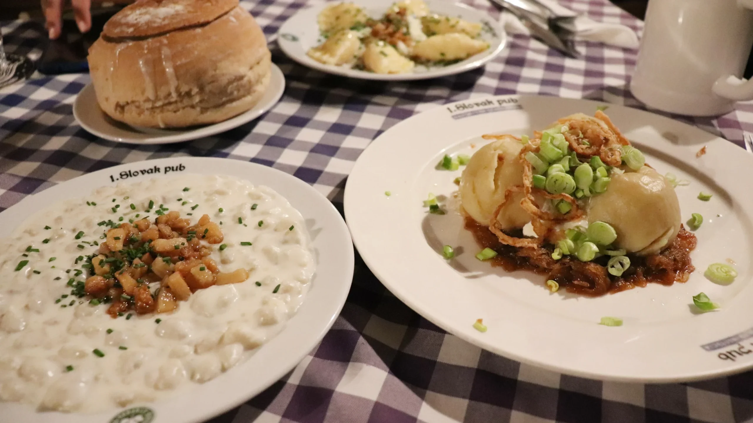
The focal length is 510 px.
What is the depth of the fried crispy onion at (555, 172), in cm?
33.4
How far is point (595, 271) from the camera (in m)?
0.308
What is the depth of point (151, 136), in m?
0.440
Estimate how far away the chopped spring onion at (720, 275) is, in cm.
30.1
